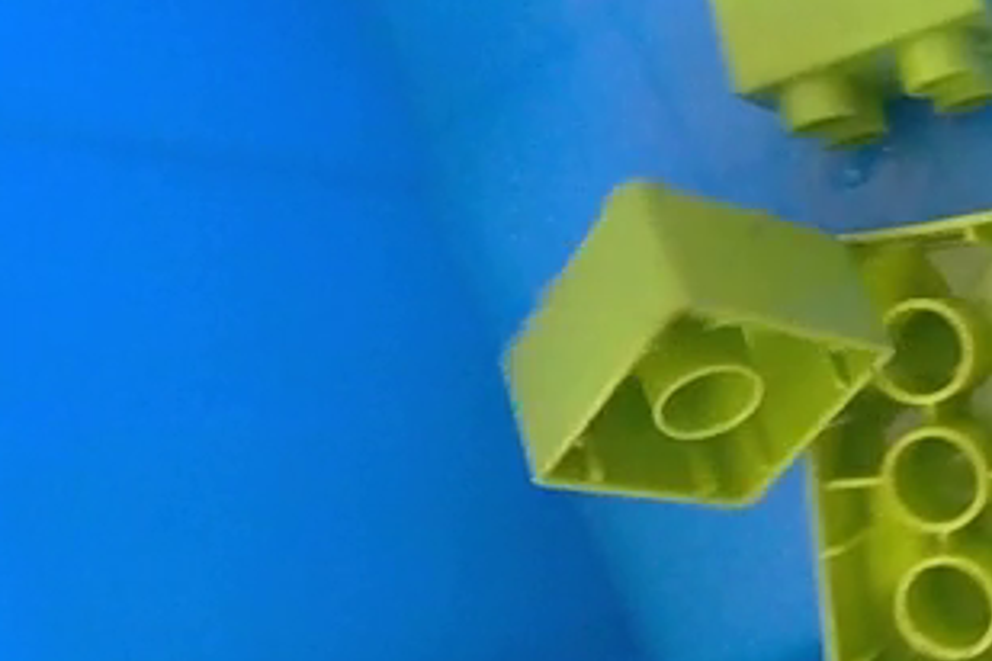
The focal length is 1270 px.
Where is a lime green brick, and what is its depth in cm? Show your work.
Position in the image: (704, 332)
Edges: (657, 495), (737, 211)
Span in pixels = sqrt((737 - 657)**2 + (495 - 211)**2) = 295 px
Physical span ~ 3.5 cm
Distance from the camera = focal length * physical span / span in pixels = 1270 * 3.5 / 295 = 15.1 cm
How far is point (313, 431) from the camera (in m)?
0.159
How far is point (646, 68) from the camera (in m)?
0.196
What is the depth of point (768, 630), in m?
0.190
